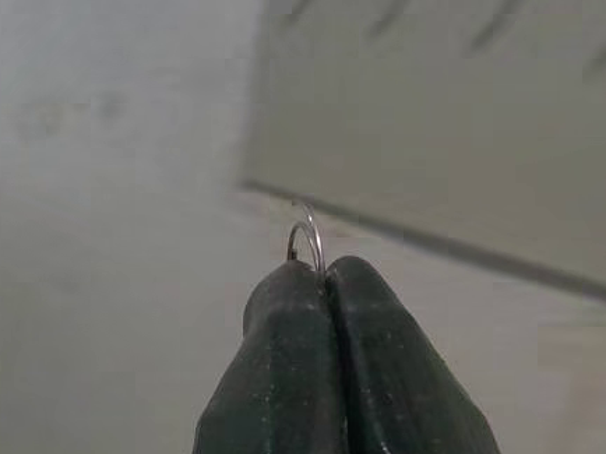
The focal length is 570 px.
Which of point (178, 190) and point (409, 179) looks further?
point (178, 190)

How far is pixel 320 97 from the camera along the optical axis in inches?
14.88

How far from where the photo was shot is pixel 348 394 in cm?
6.6

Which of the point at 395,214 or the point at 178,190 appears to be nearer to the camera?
the point at 395,214

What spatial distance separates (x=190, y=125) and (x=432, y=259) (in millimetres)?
212

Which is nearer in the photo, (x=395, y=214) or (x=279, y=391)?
(x=279, y=391)

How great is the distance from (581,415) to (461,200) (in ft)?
0.47

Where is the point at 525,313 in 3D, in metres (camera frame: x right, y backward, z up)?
(0.130, -0.334, -0.051)

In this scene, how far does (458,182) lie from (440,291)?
2.71 inches

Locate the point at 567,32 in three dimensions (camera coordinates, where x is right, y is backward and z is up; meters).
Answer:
(0.136, -0.302, 0.100)

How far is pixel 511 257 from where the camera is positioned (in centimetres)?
33.3

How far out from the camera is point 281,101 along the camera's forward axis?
0.39 meters

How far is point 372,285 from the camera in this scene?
0.08m

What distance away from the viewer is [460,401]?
66 mm

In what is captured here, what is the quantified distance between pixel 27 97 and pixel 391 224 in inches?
15.12

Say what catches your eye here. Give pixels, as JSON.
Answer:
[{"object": "key ring", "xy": [307, 235]}]

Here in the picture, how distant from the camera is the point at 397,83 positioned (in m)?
0.35

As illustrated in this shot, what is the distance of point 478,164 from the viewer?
334 mm
